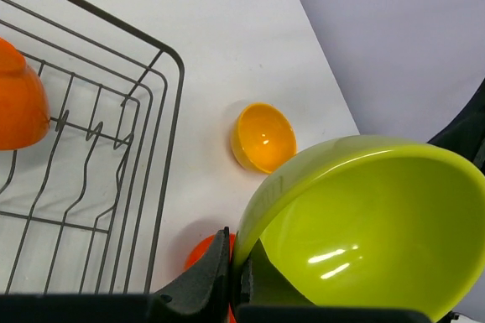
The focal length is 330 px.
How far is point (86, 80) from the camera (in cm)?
39.1
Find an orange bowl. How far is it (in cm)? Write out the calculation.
Pixel: (13, 93)
Edges: (18, 51), (18, 148)
Size in pixels = 148 − 51 = 97 px
Real size ≈ 8.2 cm
Distance from the camera = focal length × real size / size in pixels = 330 × 8.2 / 97 = 27.9 cm
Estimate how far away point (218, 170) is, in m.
0.49
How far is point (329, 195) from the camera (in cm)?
17.6
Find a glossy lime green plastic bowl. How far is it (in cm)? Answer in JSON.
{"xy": [382, 223], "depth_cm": 17.6}
